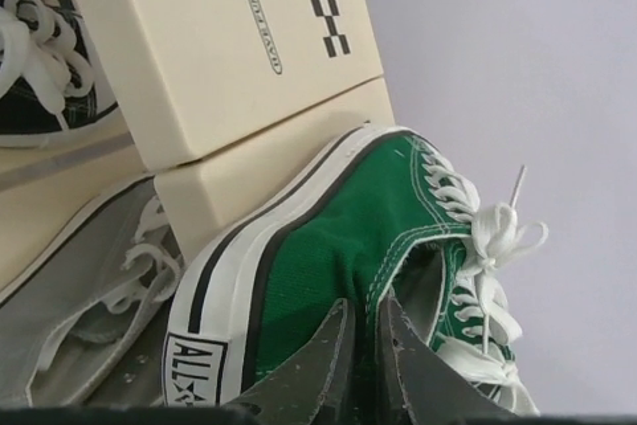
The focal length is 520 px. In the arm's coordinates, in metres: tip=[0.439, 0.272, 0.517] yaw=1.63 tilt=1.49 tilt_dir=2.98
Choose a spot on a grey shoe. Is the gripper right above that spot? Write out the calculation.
Grey shoe: pixel (47, 339)
Going straight down, the gripper lands at: (368, 307)
Error right in the image ≈ 0.057 m (as if seen from straight overhead; perspective puts the point's pixel left of the landing spot)
Error up in the image ≈ 0.023 m (as if seen from straight overhead; perspective puts the point's pixel below the landing spot)
Image right, in the arm's axes = (cos(yaw), sin(yaw)) = (cos(1.63), sin(1.63)) = (-0.059, 0.998)
Image up, in the arm's axes = (-sin(yaw), cos(yaw)) = (-0.998, -0.059)
Move = error right × image right + error up × image up = 0.057 × (-0.059, 0.998) + 0.023 × (-0.998, -0.059) = (-0.026, 0.056) m
Target = tip + move = (0.439, 0.272) + (-0.026, 0.056) = (0.413, 0.328) m
Length of the move = √((-0.026)² + 0.056²) = 0.062 m
Lined up (within 0.02 m)? 0.062 ≥ 0.02, so no
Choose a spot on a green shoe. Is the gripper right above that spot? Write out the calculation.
Green shoe: pixel (374, 220)
Going straight down, the gripper lands at: (368, 307)
Error right in the image ≈ 0.016 m
Error up in the image ≈ 0.037 m
Image right, in the arm's axes = (cos(yaw), sin(yaw)) = (cos(1.63), sin(1.63)) = (-0.059, 0.998)
Image up, in the arm's axes = (-sin(yaw), cos(yaw)) = (-0.998, -0.059)
Move = error right × image right + error up × image up = 0.016 × (-0.059, 0.998) + 0.037 × (-0.998, -0.059) = (-0.038, 0.014) m
Target = tip + move = (0.439, 0.272) + (-0.038, 0.014) = (0.401, 0.286) m
Length of the move = √((-0.038)² + 0.014²) = 0.040 m
Lined up (within 0.02 m)? 0.040 ≥ 0.02, so no
